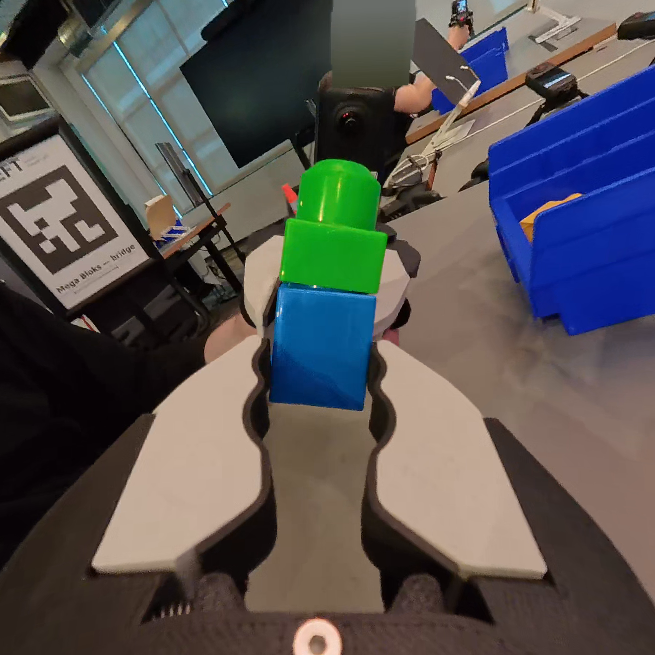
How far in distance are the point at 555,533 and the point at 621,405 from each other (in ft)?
0.679

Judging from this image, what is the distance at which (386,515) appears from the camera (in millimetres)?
68

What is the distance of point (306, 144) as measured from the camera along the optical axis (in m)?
3.992

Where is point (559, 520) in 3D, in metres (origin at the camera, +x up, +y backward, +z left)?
(-0.035, -0.069, -0.041)

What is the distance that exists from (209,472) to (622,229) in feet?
0.876

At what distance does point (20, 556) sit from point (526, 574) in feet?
0.263

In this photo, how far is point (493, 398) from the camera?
279 mm

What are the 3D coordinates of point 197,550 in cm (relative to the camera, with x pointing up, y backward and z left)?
(-3.7, -6.1, 2.1)

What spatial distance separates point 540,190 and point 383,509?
1.425ft

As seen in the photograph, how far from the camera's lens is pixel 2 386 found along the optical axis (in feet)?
1.052

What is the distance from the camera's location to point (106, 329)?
175.2 centimetres

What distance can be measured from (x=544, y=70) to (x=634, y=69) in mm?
489

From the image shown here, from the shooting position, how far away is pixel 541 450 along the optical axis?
228 millimetres

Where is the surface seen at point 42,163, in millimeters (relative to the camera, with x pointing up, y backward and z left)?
(299, -772, 535)

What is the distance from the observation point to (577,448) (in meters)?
0.219

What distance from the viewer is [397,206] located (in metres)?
1.022

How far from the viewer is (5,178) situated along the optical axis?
74.4 centimetres
